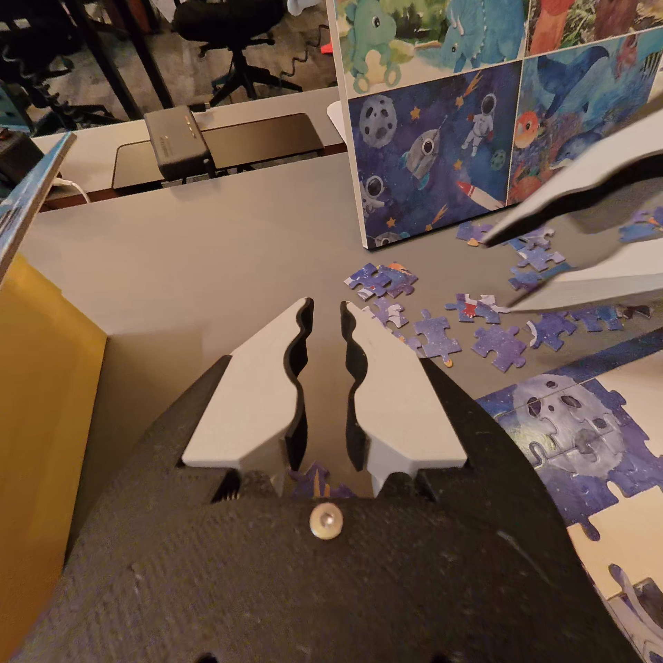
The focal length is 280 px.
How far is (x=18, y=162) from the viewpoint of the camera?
287mm

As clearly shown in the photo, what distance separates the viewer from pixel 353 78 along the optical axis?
0.192 metres

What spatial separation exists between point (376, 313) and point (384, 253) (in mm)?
67

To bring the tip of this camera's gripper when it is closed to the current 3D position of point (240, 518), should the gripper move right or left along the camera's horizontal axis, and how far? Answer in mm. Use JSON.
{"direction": "left", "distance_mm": 17}

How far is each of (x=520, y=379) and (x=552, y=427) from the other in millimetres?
34

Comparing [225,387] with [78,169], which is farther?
[78,169]

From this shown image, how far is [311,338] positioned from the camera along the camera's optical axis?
218 millimetres

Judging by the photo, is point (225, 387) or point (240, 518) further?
point (225, 387)

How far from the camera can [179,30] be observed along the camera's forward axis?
138.5 cm

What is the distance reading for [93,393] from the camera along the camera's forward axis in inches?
7.72

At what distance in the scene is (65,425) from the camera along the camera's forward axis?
168 mm

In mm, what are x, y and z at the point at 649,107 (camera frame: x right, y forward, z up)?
(143, 125, 100)

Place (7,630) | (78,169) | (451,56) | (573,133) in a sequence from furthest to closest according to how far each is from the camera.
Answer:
(78,169) → (573,133) → (451,56) → (7,630)

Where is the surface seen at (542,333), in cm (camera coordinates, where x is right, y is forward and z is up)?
(16.1, 21.3, -0.1)

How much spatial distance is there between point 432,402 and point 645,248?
11.8cm

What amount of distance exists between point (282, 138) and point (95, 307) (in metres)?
0.297

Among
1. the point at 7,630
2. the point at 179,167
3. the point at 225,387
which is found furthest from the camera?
the point at 179,167

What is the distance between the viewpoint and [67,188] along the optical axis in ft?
1.066

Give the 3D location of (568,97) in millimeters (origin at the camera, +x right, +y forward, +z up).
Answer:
(209, 245, 206)

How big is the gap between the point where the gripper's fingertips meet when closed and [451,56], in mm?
213

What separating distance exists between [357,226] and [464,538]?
27.0 centimetres

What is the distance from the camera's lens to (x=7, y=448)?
13.1 centimetres

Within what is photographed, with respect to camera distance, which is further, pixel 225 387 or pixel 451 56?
pixel 451 56

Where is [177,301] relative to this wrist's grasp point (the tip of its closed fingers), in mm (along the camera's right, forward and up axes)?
(-133, 87, 12)

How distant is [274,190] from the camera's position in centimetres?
31.1

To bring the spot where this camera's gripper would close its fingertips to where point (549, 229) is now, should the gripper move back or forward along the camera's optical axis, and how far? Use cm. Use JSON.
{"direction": "forward", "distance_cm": 11.3}

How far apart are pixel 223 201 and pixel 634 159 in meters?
0.317
